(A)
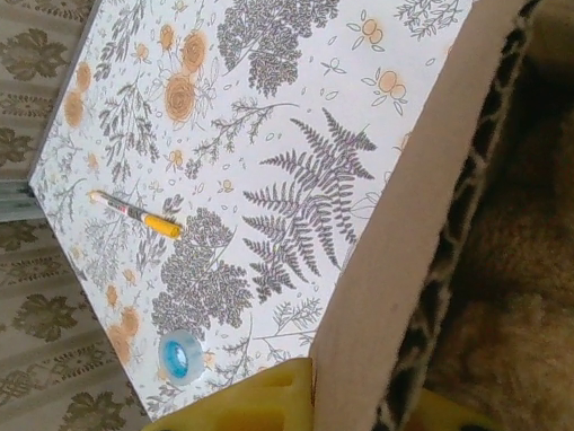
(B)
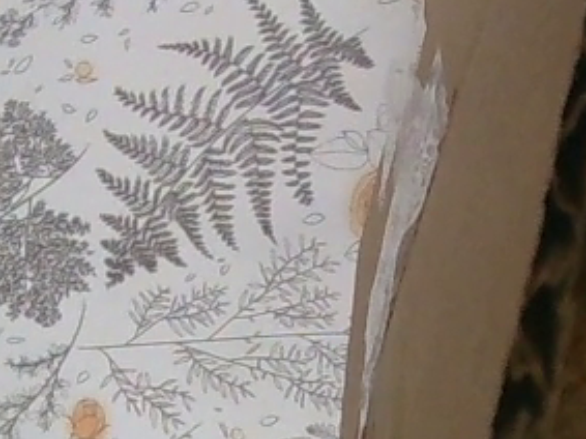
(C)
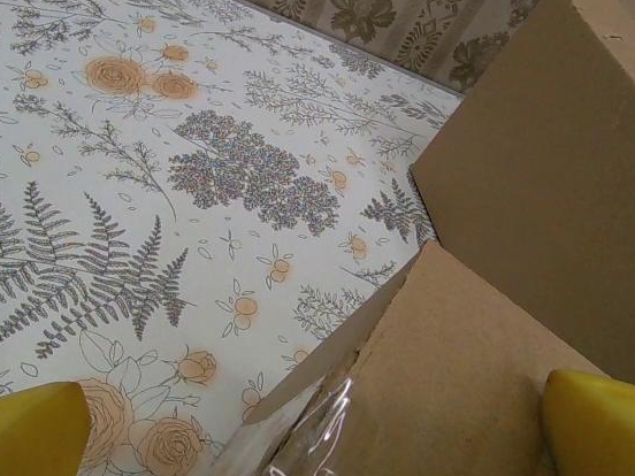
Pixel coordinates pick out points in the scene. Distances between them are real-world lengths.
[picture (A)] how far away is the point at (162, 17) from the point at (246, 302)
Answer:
26.1 cm.
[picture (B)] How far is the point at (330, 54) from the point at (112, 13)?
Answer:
10.6 cm.
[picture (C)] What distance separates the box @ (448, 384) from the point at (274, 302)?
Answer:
17.1 cm.
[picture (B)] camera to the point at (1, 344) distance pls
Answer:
39.9 cm.
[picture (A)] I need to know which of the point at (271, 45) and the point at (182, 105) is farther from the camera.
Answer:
The point at (182, 105).
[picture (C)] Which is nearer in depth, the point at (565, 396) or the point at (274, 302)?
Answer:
The point at (565, 396).
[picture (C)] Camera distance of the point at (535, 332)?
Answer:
10.9 cm.
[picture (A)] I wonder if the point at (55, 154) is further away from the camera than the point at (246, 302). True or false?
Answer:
True.
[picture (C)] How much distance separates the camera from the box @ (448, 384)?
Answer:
9.2 cm.
